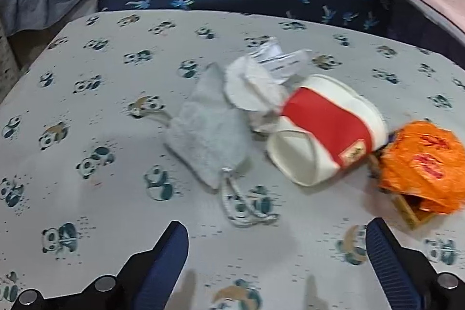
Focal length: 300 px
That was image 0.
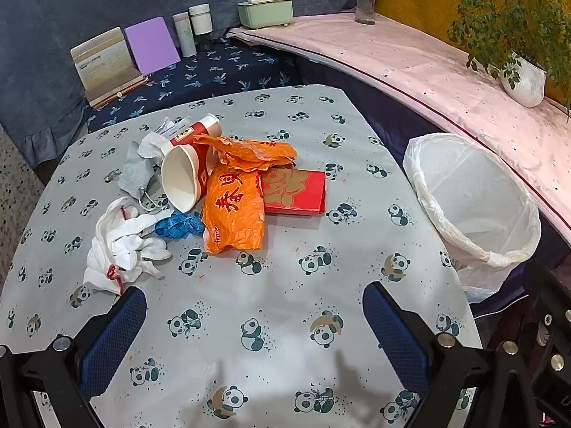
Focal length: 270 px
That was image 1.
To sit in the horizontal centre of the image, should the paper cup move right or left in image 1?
right

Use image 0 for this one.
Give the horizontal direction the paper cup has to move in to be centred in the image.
left

